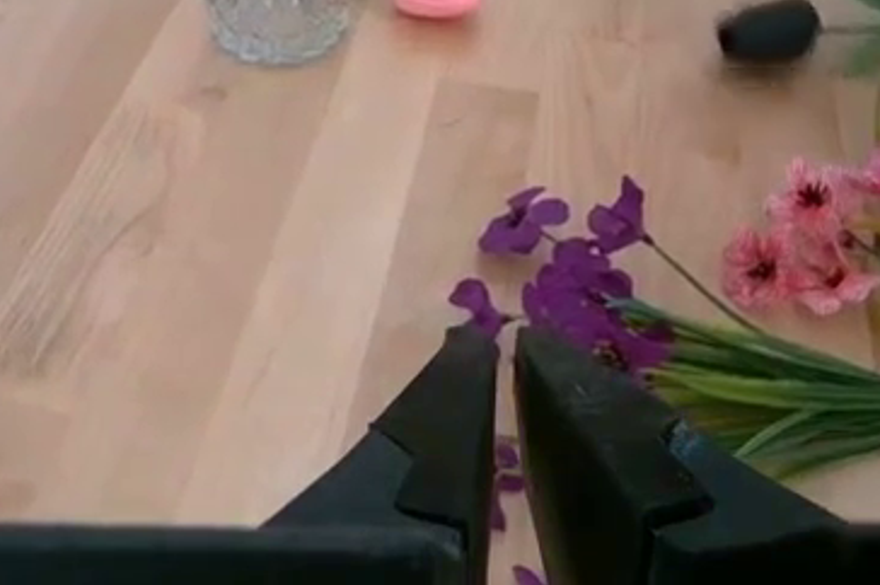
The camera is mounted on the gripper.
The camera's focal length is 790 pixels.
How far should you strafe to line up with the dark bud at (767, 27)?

145 millimeters right

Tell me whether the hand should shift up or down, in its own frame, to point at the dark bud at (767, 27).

up

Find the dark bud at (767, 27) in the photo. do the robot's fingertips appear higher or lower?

lower

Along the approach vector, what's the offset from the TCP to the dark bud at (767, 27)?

about 275 millimeters

